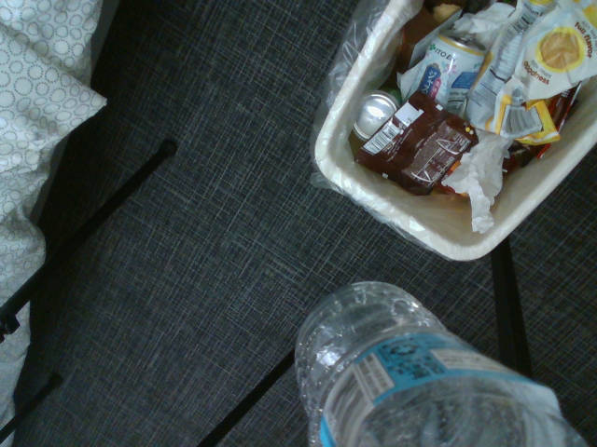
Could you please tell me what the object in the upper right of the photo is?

It is a white bin with a clear plastic liner, filled with rubbish.

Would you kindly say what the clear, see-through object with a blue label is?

It is a clear plastic bottle.

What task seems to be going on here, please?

It looks like trash is being picked up and thrown away.

Which has more distance from the camera: the brown wrapper at (420, 144) or the spot at (578, 329)?

The spot at (578, 329)

Estimate depth: the spot at (85, 375). [inches]

~50.7 inches

Can you tell how far the can at (448, 70) is from the camera? [inches]

~22.2 inches

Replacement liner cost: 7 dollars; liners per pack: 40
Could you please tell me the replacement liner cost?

7 dollars

